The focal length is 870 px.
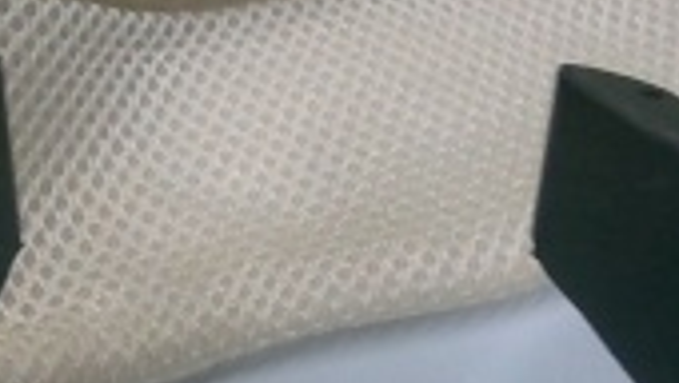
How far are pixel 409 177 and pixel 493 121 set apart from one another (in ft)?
0.071

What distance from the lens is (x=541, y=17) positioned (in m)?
0.181

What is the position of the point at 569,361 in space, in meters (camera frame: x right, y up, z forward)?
(0.039, -0.029, 0.159)

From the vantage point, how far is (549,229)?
113 mm

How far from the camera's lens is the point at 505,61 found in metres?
0.176

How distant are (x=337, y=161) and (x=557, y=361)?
51mm

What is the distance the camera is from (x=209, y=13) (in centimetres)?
16.6

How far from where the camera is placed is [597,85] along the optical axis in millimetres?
105

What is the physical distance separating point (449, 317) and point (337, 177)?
0.103ft

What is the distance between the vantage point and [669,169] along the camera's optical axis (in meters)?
0.092

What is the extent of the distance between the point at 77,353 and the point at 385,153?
65mm

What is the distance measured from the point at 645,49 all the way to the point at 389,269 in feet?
0.250

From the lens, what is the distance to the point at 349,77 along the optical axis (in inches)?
6.65

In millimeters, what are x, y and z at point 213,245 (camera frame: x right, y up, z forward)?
(-22, -9, 146)

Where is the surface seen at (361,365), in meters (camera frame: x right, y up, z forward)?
(0.003, -0.029, 0.150)

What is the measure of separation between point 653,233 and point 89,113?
9.2 cm

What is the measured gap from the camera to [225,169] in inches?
5.98

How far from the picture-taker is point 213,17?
6.53 inches
